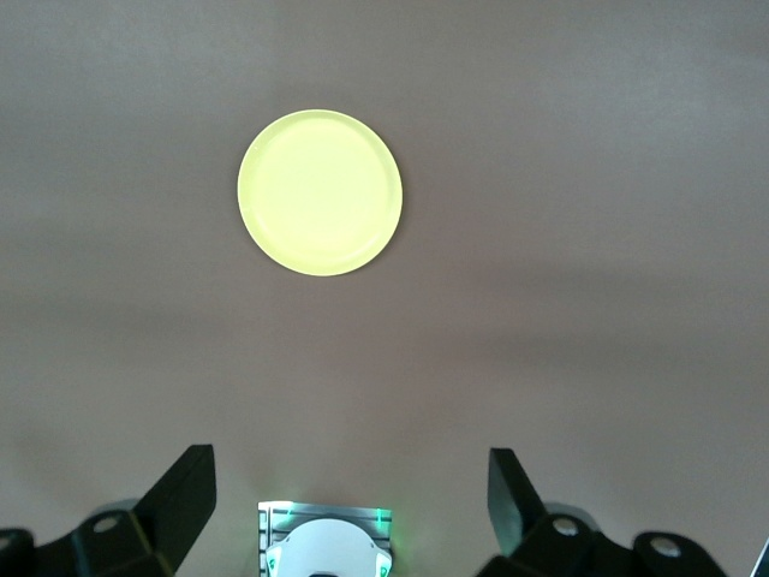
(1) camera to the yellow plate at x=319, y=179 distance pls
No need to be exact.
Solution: 0.53 meters from the camera.
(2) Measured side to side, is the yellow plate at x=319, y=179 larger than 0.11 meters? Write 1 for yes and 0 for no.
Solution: 1
